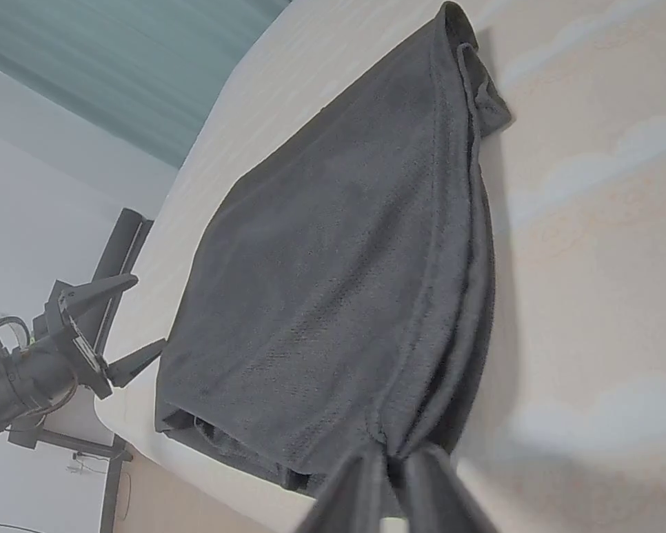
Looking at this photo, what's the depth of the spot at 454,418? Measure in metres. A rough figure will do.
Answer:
0.10 metres or so.
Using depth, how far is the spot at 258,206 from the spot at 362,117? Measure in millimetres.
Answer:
101 millimetres
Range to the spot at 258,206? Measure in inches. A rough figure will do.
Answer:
Looks like 10 inches.
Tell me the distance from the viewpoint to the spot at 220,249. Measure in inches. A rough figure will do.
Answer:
The camera is 11 inches from the spot at 220,249.
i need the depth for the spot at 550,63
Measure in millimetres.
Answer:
It's roughly 126 millimetres from the lens.
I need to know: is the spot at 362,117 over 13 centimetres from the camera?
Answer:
Yes
